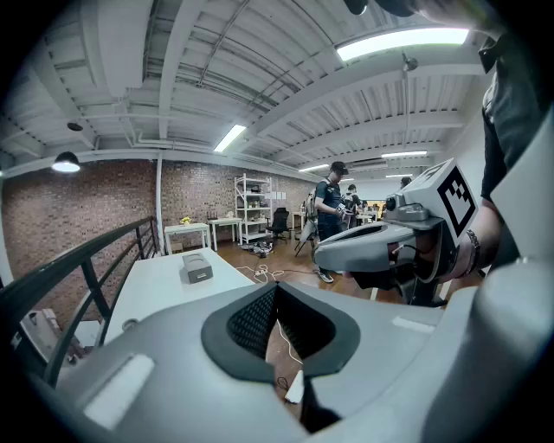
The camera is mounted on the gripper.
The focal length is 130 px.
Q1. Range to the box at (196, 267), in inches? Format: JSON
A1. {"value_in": 19.8}

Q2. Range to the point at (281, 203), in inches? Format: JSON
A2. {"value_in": 188.4}

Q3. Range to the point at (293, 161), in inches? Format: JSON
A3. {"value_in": 185.4}

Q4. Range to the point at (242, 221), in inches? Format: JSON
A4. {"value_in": 139.8}

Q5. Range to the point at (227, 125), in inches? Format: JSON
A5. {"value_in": 92.1}

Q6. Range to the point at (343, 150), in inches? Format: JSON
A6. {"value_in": 141.5}

